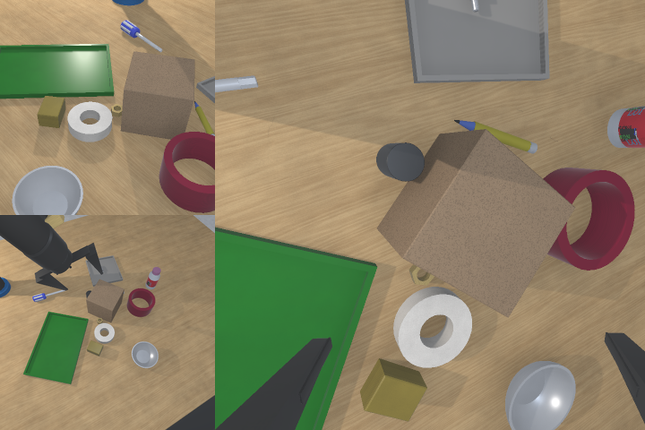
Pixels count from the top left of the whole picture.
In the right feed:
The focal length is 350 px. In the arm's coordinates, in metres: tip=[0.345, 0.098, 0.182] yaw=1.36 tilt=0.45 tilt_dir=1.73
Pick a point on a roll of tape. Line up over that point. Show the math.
Roll of tape: at (440, 342)
Spot straight below the gripper: (379, 233)
Offset right in the image ≈ 0.045 m
Offset up in the image ≈ -0.107 m
Image right, in the arm's axes = (cos(yaw), sin(yaw)) = (cos(1.36), sin(1.36)) = (0.209, 0.978)
Image up, in the arm's axes = (-sin(yaw), cos(yaw)) = (-0.978, 0.209)
Move = offset right × image right + offset up × image up = 0.045 × (0.209, 0.978) + (-0.107) × (-0.978, 0.209) = (0.114, 0.022) m
Goal = tip + move = (0.345, 0.098) + (0.114, 0.022) = (0.459, 0.120) m
Length of the move = √(0.114² + 0.022²) = 0.116 m
Lined up before moving (within 0.02 m)? 0.116 ≥ 0.02, so no
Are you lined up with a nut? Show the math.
Nut: at (421, 279)
Spot straight below the gripper: (379, 233)
Offset right in the image ≈ 0.032 m
Offset up in the image ≈ -0.045 m
Image right, in the arm's axes = (cos(yaw), sin(yaw)) = (cos(1.36), sin(1.36)) = (0.209, 0.978)
Image up, in the arm's axes = (-sin(yaw), cos(yaw)) = (-0.978, 0.209)
Move = offset right × image right + offset up × image up = 0.032 × (0.209, 0.978) + (-0.045) × (-0.978, 0.209) = (0.051, 0.022) m
Goal = tip + move = (0.345, 0.098) + (0.051, 0.022) = (0.396, 0.120) m
Length of the move = √(0.051² + 0.022²) = 0.056 m
Lined up (within 0.02 m)? 0.056 ≥ 0.02, so no
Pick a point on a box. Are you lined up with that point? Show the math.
Box: at (476, 219)
Spot straight below the gripper: (379, 233)
Offset right in the image ≈ 0.049 m
Offset up in the image ≈ 0.025 m
Image right, in the arm's axes = (cos(yaw), sin(yaw)) = (cos(1.36), sin(1.36)) = (0.209, 0.978)
Image up, in the arm's axes = (-sin(yaw), cos(yaw)) = (-0.978, 0.209)
Move = offset right × image right + offset up × image up = 0.049 × (0.209, 0.978) + 0.025 × (-0.978, 0.209) = (-0.014, 0.053) m
Goal = tip + move = (0.345, 0.098) + (-0.014, 0.053) = (0.331, 0.151) m
Length of the move = √((-0.014)² + 0.053²) = 0.055 m
Lined up (within 0.02 m)? 0.055 ≥ 0.02, so no
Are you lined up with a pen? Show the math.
Pen: at (502, 136)
Spot straight below the gripper: (379, 233)
Offset right in the image ≈ 0.113 m
Offset up in the image ≈ 0.079 m
Image right, in the arm's axes = (cos(yaw), sin(yaw)) = (cos(1.36), sin(1.36)) = (0.209, 0.978)
Image up, in the arm's axes = (-sin(yaw), cos(yaw)) = (-0.978, 0.209)
Move = offset right × image right + offset up × image up = 0.113 × (0.209, 0.978) + 0.079 × (-0.978, 0.209) = (-0.054, 0.127) m
Goal = tip + move = (0.345, 0.098) + (-0.054, 0.127) = (0.291, 0.225) m
Length of the move = √((-0.054)² + 0.127²) = 0.138 m
Lined up (within 0.02 m)? 0.138 ≥ 0.02, so no
